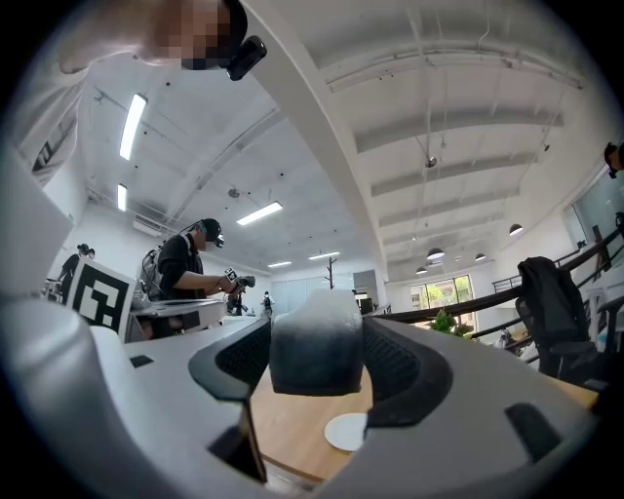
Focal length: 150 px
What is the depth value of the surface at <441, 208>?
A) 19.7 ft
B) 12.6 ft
B
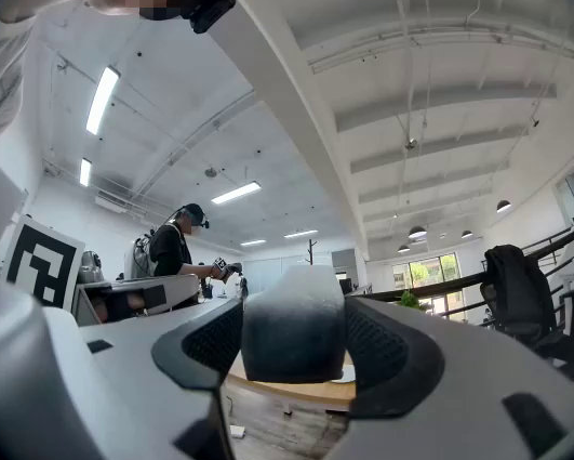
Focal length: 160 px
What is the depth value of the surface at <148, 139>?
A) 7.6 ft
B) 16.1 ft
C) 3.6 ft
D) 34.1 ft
A
